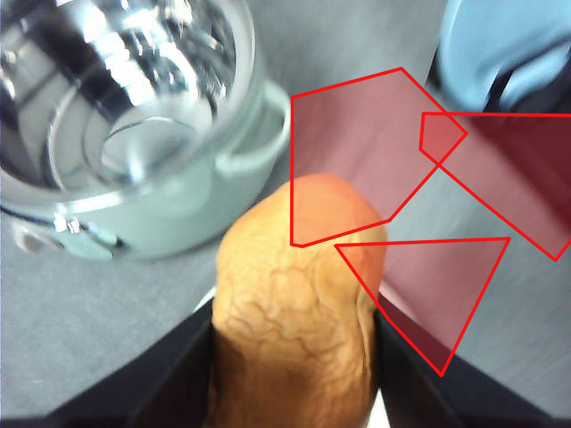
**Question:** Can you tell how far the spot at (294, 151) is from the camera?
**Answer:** About 0.411m

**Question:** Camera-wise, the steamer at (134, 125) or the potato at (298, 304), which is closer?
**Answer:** The potato

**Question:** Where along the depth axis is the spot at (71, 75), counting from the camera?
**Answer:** About 0.391m

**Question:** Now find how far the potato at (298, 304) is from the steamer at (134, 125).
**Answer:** About 0.361m

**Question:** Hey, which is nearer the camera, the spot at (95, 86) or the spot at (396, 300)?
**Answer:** The spot at (396, 300)

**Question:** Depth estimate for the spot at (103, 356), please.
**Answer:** About 0.354m

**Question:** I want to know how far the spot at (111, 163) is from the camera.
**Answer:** About 0.386m

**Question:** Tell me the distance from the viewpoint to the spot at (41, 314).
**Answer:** About 0.374m

